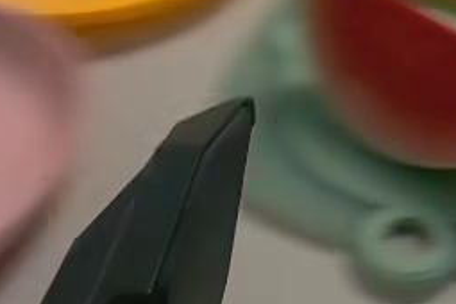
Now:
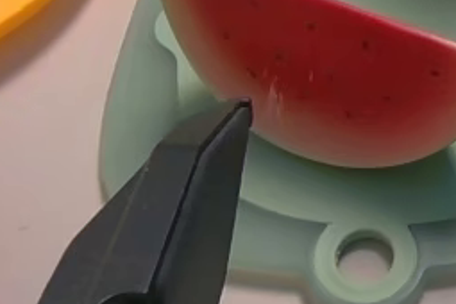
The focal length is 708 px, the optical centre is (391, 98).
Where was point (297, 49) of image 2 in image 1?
[395, 49]
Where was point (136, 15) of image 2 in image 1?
[262, 23]
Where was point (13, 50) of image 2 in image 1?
[156, 28]
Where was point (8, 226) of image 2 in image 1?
[118, 151]
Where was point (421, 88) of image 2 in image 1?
out of view
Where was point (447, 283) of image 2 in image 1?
out of view
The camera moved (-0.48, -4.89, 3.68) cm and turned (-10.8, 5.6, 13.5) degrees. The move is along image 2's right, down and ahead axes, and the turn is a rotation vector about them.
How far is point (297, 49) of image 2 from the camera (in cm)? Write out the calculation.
Match in image 1: (395, 49)
Lens distortion: small
With the camera's turn undone = (395, 49) rotated by (10.8, -5.6, -13.5) degrees = (297, -79)
Parallax in y = -79 - 49 = -128 px
Pixels from centre = -79 - 98 = -177 px
Depth = (focal length · move down - pixels from centre · move ahead) / parallax = (708 · (-4.89) - (-177) · 3.68) / (-128) = (-3462.12 - (-651.36)) / (-128) = -2810.76 / (-128) = 22.0 cm
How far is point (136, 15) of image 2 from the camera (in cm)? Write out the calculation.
Match in image 1: (262, 23)
Lens distortion: small
With the camera's turn undone = (262, 23) rotated by (10.8, -5.6, -13.5) degrees = (152, -76)
Parallax in y = -76 - 15 = -91 px
Pixels from centre = -76 - 98 = -174 px
Depth = (focal length · move down - pixels from centre · move ahead) / parallax = (708 · (-4.89) - (-174) · 3.68) / (-91) = (-3462.12 - (-640.32)) / (-91) = -2821.8 / (-91) = 31.0 cm
